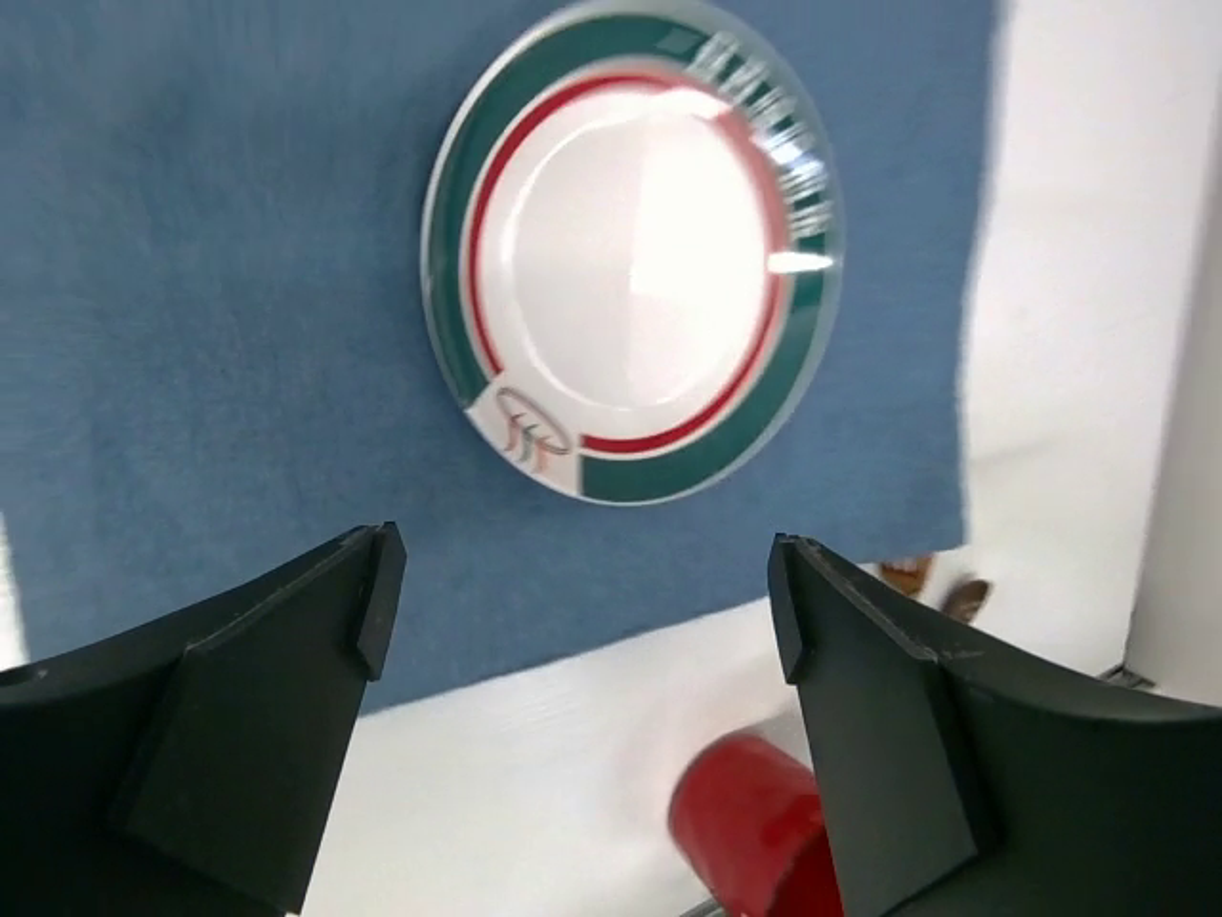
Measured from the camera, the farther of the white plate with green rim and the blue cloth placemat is the white plate with green rim.
